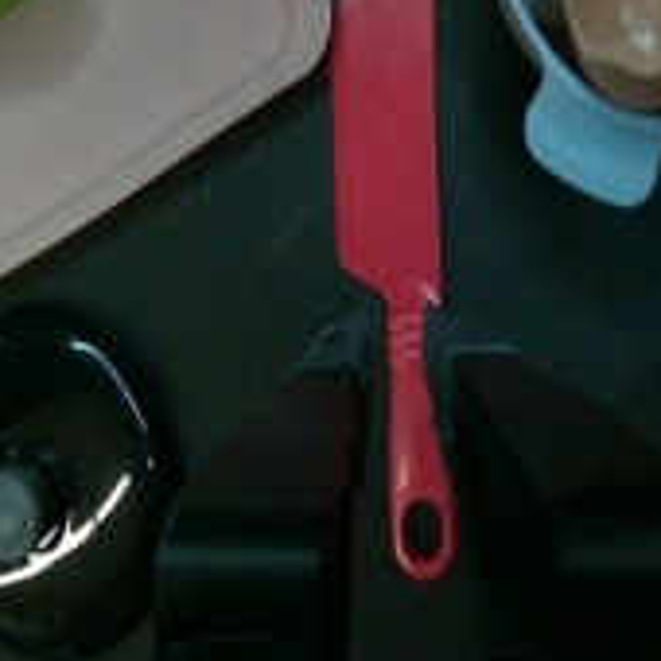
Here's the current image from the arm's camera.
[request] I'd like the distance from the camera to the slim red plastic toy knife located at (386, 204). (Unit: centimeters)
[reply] Maybe 23.7 cm.
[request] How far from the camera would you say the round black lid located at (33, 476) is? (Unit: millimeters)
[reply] The camera is 245 mm from the round black lid located at (33, 476).
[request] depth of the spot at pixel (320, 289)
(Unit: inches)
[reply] Estimated at 9.6 in.
